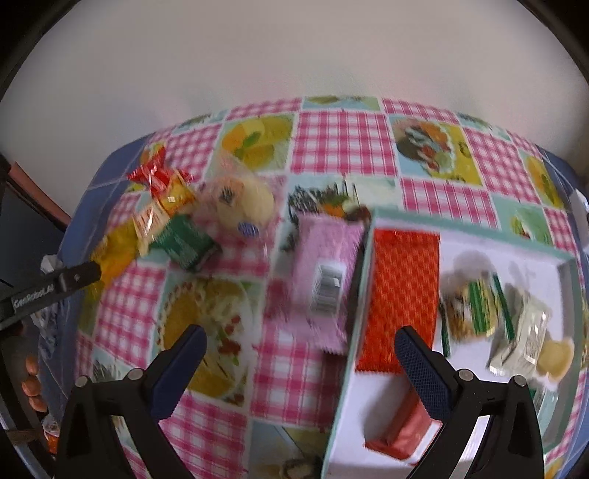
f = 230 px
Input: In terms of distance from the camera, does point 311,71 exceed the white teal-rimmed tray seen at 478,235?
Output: Yes
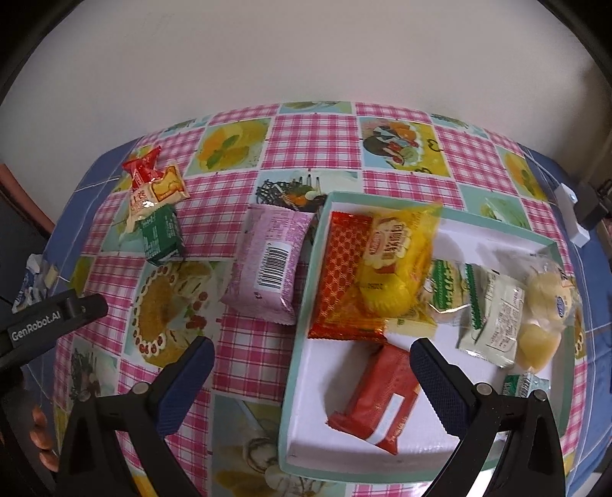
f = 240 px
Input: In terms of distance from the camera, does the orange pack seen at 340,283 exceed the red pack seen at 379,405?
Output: Yes
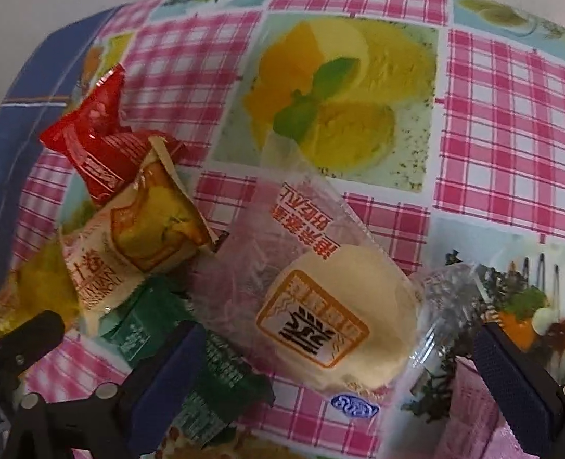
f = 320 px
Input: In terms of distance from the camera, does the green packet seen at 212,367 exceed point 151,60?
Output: No
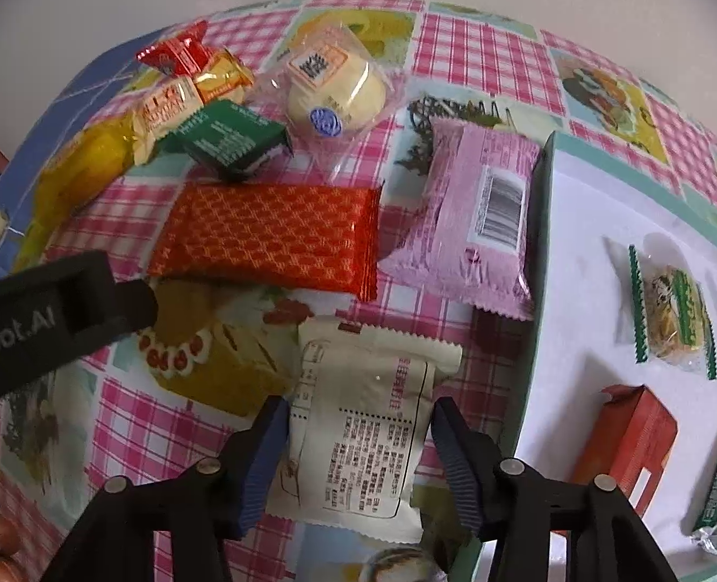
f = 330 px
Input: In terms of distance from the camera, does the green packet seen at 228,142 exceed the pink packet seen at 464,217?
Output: Yes
